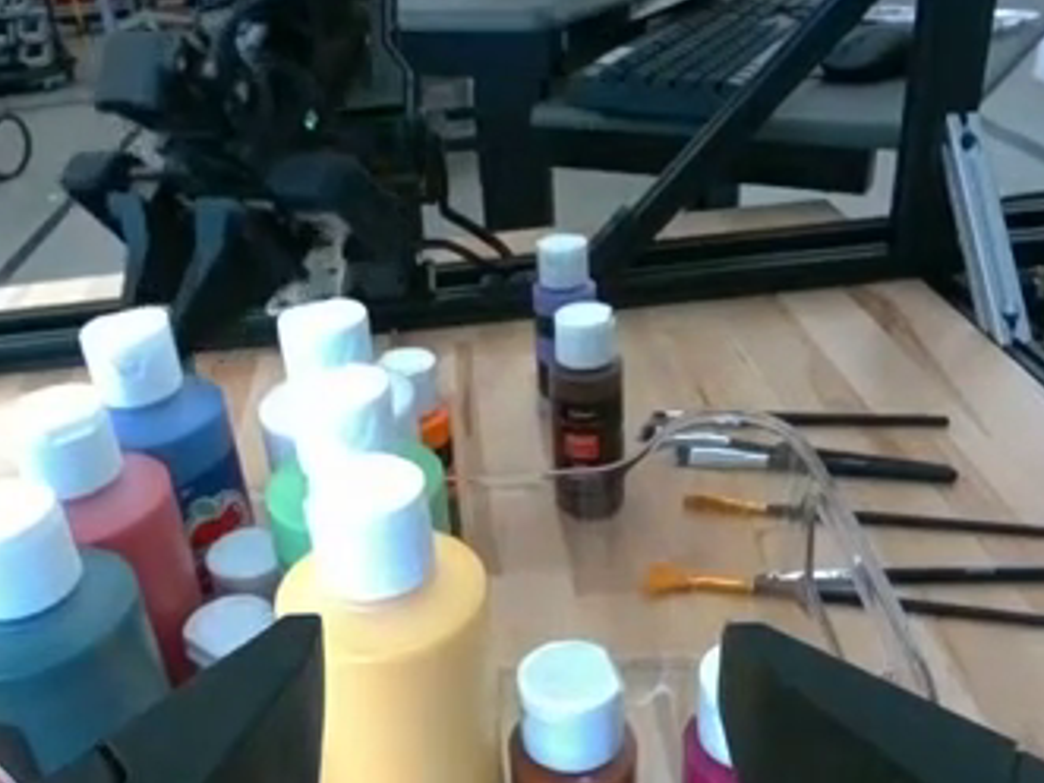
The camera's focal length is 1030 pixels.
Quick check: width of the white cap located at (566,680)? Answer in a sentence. A grasp on the white cap located at (566,680) requires a jaw opening of about 25 mm.
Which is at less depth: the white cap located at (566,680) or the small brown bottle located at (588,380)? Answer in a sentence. Between the white cap located at (566,680) and the small brown bottle located at (588,380), the one closer to the camera is the white cap.
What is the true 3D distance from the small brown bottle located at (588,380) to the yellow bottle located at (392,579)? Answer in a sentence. The vector from the small brown bottle located at (588,380) to the yellow bottle located at (392,579) has a length of 256 mm.
